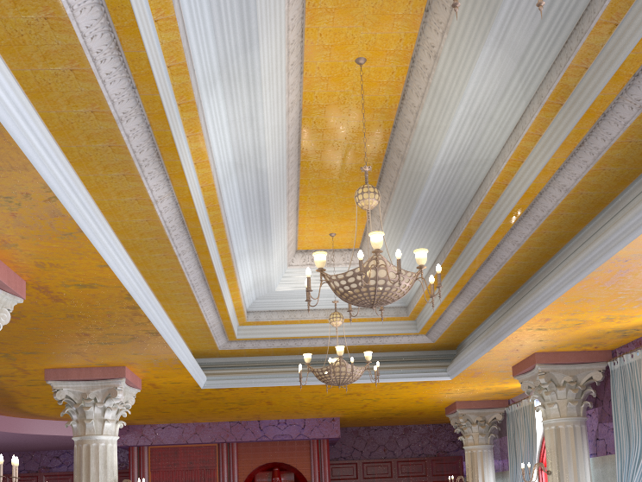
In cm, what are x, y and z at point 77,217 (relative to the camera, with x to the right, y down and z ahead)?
(-158, -14, 494)

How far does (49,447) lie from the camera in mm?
17027

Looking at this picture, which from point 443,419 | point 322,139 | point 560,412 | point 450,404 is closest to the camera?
point 322,139

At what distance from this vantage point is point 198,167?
6.25 metres

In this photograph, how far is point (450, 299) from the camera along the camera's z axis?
9.63 metres

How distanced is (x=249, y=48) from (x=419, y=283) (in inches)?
215

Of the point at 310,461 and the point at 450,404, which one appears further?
the point at 310,461

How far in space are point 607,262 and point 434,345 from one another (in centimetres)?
584

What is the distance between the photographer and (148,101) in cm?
494

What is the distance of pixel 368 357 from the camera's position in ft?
31.6

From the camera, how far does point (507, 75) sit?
231 inches

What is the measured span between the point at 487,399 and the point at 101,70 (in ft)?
37.7

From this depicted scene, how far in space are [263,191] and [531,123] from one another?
281 cm

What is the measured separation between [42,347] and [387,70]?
4.82 meters

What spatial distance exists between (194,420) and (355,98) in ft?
33.6

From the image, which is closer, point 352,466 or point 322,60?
point 322,60

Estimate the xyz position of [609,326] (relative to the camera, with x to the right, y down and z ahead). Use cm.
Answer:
(336, 99, 859)

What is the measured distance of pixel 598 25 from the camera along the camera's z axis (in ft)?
15.8

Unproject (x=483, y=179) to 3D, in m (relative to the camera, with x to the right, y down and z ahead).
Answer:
(1.50, -0.54, 7.13)

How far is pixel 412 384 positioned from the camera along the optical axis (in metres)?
12.1

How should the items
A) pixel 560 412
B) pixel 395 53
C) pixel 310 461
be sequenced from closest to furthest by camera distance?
1. pixel 395 53
2. pixel 560 412
3. pixel 310 461

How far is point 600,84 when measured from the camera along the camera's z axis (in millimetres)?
5044

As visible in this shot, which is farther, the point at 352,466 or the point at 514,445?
the point at 352,466
